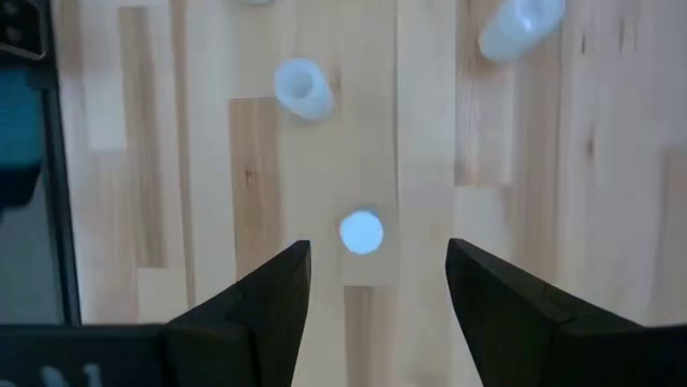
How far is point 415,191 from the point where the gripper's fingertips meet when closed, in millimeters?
175

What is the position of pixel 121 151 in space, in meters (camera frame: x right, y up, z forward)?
(-0.188, 0.038, 0.290)

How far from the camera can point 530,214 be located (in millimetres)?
272

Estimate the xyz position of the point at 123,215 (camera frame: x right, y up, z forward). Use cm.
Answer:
(-18.9, -1.7, 29.5)

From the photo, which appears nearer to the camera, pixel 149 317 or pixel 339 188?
pixel 339 188

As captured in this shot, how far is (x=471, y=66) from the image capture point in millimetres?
266

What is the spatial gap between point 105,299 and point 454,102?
33.8cm

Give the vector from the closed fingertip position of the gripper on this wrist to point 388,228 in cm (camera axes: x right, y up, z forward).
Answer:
(2.3, -0.7, 17.2)

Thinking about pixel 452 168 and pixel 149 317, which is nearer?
pixel 452 168

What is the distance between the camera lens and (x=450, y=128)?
0.890ft

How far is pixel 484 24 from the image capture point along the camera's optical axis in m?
0.263

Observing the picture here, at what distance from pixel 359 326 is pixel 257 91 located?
0.208m

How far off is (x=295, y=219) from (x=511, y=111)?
189 millimetres

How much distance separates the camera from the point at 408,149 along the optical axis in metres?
0.275

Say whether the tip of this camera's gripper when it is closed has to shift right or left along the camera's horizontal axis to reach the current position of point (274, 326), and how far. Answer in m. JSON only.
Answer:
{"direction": "left", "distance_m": 0.025}

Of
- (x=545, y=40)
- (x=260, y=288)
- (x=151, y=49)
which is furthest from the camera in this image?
(x=151, y=49)

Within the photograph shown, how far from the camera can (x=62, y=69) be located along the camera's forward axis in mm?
287

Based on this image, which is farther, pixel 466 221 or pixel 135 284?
pixel 135 284

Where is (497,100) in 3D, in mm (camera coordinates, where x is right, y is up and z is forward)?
(116, 73, 267)

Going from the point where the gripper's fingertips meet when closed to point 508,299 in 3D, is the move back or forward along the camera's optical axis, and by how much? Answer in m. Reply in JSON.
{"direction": "back", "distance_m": 0.038}

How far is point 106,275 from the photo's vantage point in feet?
0.987

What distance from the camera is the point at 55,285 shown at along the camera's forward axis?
0.997 feet

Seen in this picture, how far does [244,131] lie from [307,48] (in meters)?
0.083

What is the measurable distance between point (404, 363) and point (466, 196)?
148mm

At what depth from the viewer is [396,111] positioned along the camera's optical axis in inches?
10.74

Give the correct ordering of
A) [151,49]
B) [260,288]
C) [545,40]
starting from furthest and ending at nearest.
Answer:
1. [151,49]
2. [545,40]
3. [260,288]

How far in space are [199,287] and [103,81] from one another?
0.620ft
